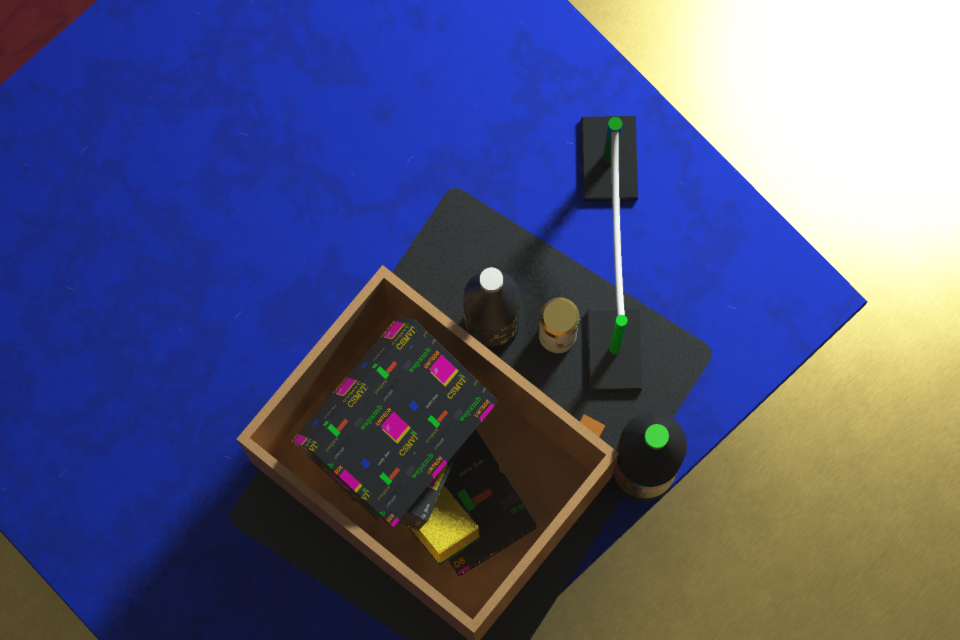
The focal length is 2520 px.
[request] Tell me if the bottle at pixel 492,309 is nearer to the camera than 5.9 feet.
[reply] no
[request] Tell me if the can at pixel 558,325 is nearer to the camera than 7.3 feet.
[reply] no
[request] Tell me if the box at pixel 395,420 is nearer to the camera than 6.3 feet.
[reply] no
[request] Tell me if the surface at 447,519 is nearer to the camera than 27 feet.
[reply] yes
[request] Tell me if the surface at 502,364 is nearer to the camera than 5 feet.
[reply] no
